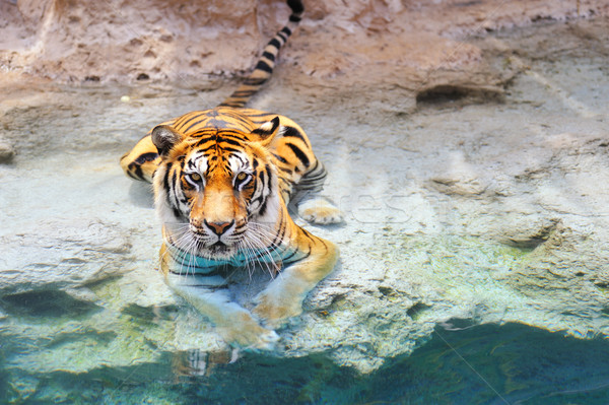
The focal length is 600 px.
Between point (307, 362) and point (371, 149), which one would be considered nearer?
point (307, 362)

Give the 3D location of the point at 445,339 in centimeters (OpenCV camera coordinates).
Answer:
(65, 64, 279)

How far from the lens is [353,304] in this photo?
2979mm

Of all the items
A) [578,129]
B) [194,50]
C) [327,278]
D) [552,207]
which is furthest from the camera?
[194,50]

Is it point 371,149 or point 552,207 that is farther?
point 371,149

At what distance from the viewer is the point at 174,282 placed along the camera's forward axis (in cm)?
301

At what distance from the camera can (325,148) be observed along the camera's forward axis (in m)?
4.78

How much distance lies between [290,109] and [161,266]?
2566 millimetres

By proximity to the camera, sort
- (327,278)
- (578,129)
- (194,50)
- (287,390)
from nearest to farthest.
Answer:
(287,390)
(327,278)
(578,129)
(194,50)

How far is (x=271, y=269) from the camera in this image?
3.13 metres

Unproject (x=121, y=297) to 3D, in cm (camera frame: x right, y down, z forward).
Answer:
(-92, 48, 302)

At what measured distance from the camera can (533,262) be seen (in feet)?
10.8

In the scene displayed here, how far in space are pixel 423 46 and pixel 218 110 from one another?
2.82 m

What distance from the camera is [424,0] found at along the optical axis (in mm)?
6750

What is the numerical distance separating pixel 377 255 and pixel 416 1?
4.29m

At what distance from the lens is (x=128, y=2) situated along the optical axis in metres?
5.76

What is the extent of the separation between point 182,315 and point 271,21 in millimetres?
4195

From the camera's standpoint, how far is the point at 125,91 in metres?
5.57

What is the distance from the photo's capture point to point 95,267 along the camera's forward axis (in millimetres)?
3193

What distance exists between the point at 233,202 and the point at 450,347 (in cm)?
119

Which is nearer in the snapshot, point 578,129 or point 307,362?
point 307,362

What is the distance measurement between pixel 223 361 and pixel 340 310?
25.2 inches

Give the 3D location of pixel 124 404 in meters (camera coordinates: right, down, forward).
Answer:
(-0.73, 0.82, 2.45)
